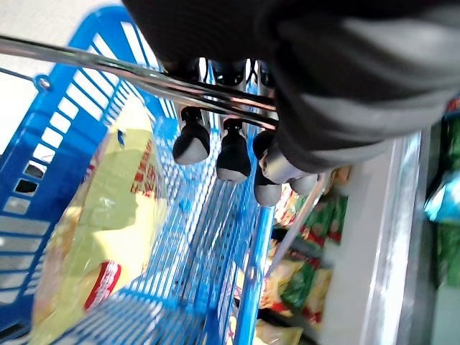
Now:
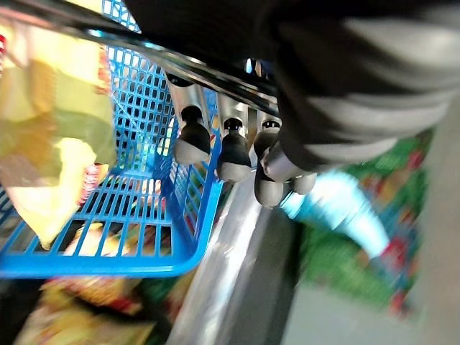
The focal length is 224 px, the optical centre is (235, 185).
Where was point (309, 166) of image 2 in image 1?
on the gripper
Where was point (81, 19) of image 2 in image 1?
moved
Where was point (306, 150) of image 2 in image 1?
on the gripper
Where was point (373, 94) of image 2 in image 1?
on the gripper
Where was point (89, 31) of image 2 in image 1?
moved
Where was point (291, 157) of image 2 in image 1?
on the gripper
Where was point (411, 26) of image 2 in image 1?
on the gripper
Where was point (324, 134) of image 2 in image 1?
on the gripper
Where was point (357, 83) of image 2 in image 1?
on the gripper
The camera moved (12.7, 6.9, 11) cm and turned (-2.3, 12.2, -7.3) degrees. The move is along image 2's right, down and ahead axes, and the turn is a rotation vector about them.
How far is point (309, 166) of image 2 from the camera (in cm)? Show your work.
Match in image 1: it moves with the camera, so can't triangulate
Estimated depth ≈ 7.9 cm
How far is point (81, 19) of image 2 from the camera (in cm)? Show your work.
Match in image 1: it moved, so can't triangulate
Estimated depth ≈ 7.6 cm
